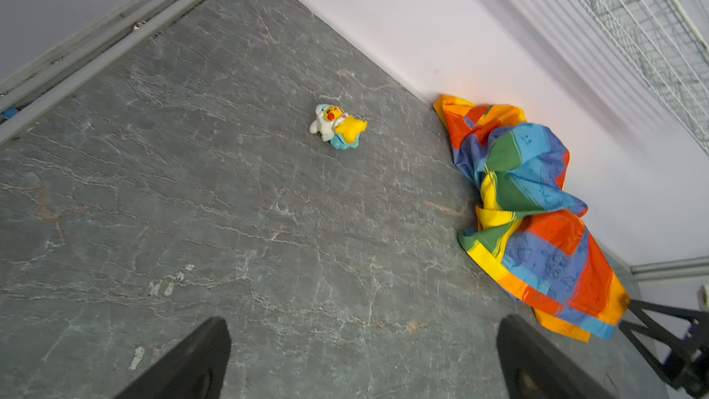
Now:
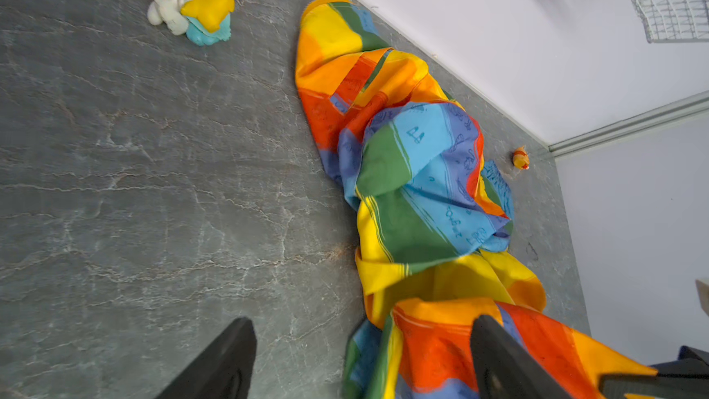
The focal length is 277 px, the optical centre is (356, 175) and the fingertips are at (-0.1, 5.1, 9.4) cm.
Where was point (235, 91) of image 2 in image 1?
[352, 181]
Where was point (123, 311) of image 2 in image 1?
[265, 331]
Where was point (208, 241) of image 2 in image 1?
[321, 292]
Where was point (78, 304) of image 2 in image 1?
[243, 317]
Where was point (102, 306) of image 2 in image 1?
[254, 323]
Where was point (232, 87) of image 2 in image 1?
[351, 178]
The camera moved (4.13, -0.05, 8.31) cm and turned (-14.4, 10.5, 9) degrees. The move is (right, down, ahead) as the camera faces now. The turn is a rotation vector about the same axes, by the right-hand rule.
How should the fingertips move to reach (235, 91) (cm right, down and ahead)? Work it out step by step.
Same point in image 1: (352, 181)
Lens distortion: small
Without the rotation = (352, 181) rotated by (14.4, -10.5, -9) degrees = (295, 114)
Parallax in x = 295 - 235 = 60 px
Pixels from centre = 295 - 356 = -61 px
Depth = (focal length * move right - pixels from centre * move ahead) / parallax = (277 * 4.13 - (-61) * 8.31) / 60 = (1144.01 - (-506.91)) / 60 = 1650.92 / 60 = 27.5 cm
Right of the camera ~ -12.1 cm
Down from the camera ~ -7.9 cm
From the fingertips = (right, down, depth) - fingertips = (-12.1, -7.9, 27.5) - (-0.1, 5.1, 9.4) = (-12.0, -13.0, 18.1) cm
Between the fingers? no
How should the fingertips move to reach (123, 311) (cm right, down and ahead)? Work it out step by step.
Same point in image 1: (265, 331)
Lens distortion: small
Without the rotation = (265, 331) rotated by (14.4, -10.5, -9) degrees = (238, 272)
Parallax in x = 238 - 123 = 115 px
Pixels from centre = 238 - 356 = -118 px
Depth = (focal length * move right - pixels from centre * move ahead) / parallax = (277 * 4.13 - (-118) * 8.31) / 115 = (1144.01 - (-980.58)) / 115 = 2124.59 / 115 = 18.5 cm
Right of the camera ~ -15.7 cm
Down from the camera ~ 8.4 cm
From the fingertips = (right, down, depth) - fingertips = (-15.7, 8.4, 18.5) - (-0.1, 5.1, 9.4) = (-15.6, 3.3, 9.1) cm
Between the fingers? no
